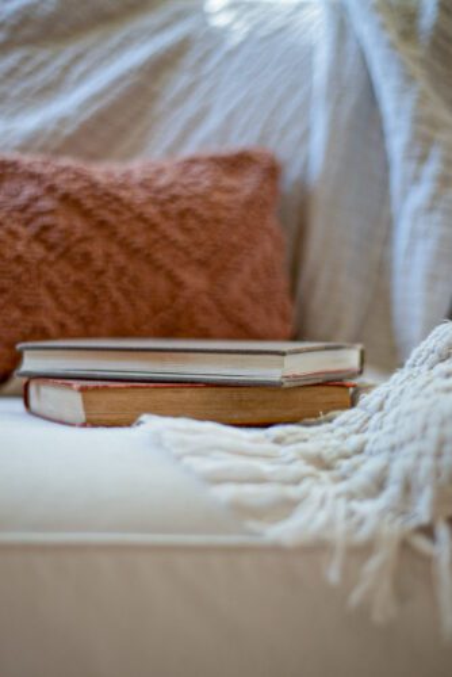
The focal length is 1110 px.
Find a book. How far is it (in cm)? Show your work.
Position in the image: (194, 360)
Endpoints: (23, 358), (362, 363)
Apparent span = √((362 - 23)² + (363 - 358)²) = 339 px
True span ≈ 23.0 cm
Distance = focal length · true span / apparent span = 1110 · 23.0 / 339 = 75.3 cm
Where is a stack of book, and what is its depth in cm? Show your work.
Position in the image: (186, 379)
Endpoints: (18, 374), (359, 371)
Apparent span = √((359 - 18)² + (374 - 371)²) = 341 px
True span ≈ 23.0 cm
Distance = focal length · true span / apparent span = 1110 · 23.0 / 341 = 74.9 cm
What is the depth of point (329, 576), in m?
0.58
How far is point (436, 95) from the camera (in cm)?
97.5
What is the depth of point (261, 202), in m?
0.96
